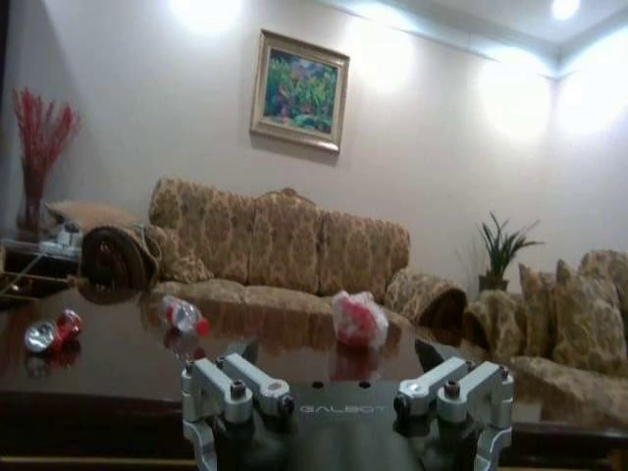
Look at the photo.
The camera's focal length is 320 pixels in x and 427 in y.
Could a parallel gripper set to 50 centimetres close around the framed painting at (299, 98)?
=> No
Work out how far the framed painting at (299, 98) is from the camera's viewpoint. Roughly is fine.
=> Approx. 280 centimetres
